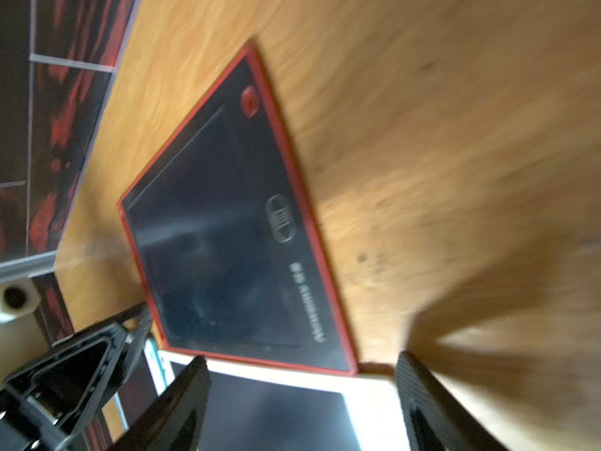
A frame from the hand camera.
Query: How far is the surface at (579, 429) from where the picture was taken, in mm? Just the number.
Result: 74
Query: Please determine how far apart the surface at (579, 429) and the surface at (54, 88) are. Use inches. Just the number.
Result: 16.1
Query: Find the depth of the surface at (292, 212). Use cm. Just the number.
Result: 11.8
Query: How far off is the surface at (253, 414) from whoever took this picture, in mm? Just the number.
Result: 170
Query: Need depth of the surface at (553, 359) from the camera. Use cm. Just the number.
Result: 7.5
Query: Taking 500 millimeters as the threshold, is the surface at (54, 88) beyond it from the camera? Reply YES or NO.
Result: NO.
